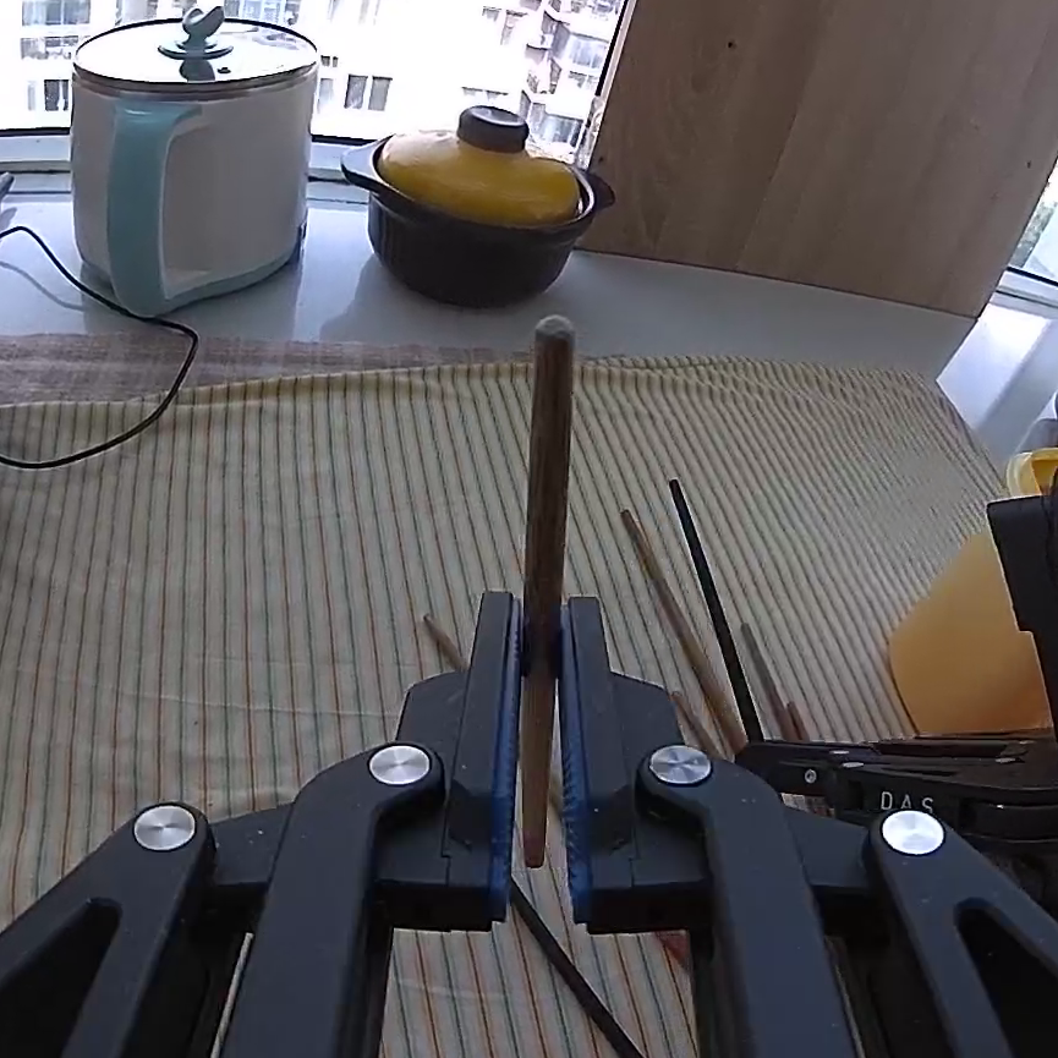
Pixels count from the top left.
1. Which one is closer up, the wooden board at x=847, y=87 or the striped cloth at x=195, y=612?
the striped cloth
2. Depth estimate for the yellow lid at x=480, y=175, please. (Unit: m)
0.474 m
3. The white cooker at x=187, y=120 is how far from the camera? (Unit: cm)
35.1 cm
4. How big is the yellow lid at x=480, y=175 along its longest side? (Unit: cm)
13.9 cm
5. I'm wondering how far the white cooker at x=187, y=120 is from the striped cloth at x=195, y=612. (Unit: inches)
10.0 in
